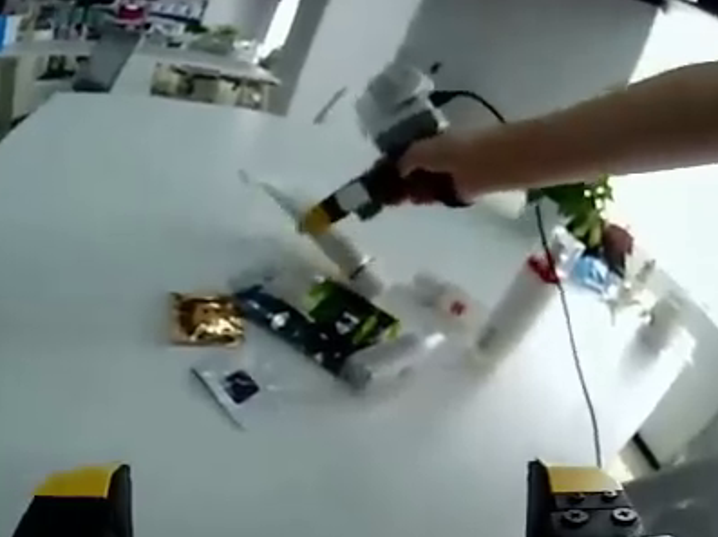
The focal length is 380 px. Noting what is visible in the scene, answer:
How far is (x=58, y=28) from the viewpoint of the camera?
3.03 metres

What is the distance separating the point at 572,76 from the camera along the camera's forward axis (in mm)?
2126

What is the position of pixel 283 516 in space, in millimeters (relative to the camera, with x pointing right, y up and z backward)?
(-42, -144, -187)

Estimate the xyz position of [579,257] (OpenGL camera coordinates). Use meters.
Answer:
(0.613, 0.042, -0.936)

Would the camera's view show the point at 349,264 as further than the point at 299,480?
Yes

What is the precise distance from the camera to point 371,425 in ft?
0.90

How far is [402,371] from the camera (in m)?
0.34

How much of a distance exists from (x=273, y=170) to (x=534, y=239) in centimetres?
77.6

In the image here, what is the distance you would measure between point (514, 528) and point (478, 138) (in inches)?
12.71

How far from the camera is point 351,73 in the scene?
2661 millimetres

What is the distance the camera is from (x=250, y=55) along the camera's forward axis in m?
4.31

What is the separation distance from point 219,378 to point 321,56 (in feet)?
9.01

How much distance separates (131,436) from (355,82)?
2.98 metres

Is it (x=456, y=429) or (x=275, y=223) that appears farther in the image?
(x=275, y=223)

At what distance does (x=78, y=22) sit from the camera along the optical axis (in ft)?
10.39

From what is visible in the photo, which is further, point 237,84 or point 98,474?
point 237,84

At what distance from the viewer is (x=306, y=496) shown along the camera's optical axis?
20.4 cm

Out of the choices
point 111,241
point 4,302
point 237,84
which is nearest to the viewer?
point 4,302

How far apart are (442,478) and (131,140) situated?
2.234 ft

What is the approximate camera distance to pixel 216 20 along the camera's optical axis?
4.79 meters

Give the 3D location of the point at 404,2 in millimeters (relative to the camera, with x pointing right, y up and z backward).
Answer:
(399, 2033, -2402)

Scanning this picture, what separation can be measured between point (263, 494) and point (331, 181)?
60.5cm

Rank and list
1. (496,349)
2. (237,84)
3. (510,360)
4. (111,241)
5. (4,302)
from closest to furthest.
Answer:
1. (4,302)
2. (111,241)
3. (496,349)
4. (510,360)
5. (237,84)
